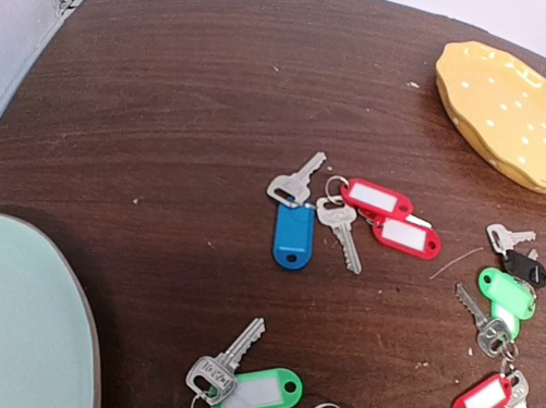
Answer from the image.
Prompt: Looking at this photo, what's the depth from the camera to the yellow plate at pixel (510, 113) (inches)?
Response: 11.7 in

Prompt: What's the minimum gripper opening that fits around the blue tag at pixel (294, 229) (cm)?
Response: 2.3 cm

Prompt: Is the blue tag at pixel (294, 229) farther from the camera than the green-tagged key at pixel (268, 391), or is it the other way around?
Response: the blue tag

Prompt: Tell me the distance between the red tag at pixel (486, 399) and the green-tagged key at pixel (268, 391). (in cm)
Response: 13.4 cm

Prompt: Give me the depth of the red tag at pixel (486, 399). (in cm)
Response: 19.2 cm

